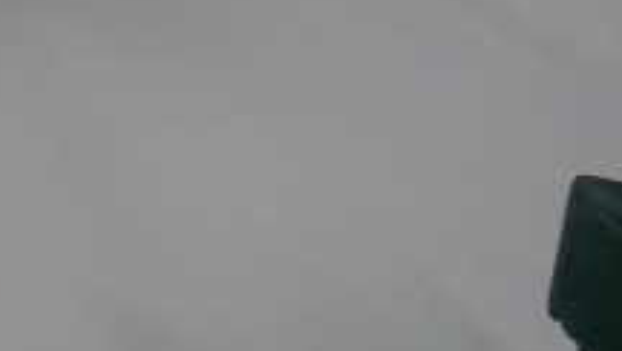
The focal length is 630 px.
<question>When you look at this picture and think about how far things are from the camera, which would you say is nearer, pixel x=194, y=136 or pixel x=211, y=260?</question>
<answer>Pixel x=211, y=260 is closest.</answer>
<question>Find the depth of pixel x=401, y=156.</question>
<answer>Looks like 10.7 inches.</answer>
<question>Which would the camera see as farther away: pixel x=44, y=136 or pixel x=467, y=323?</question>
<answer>Pixel x=44, y=136 is further away.</answer>
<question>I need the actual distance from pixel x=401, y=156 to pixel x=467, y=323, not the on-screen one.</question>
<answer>~3.0 inches</answer>
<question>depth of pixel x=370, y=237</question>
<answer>Depth: 9.6 inches.</answer>
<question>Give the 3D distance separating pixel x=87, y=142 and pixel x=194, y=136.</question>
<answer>I'd say 1.9 inches.</answer>
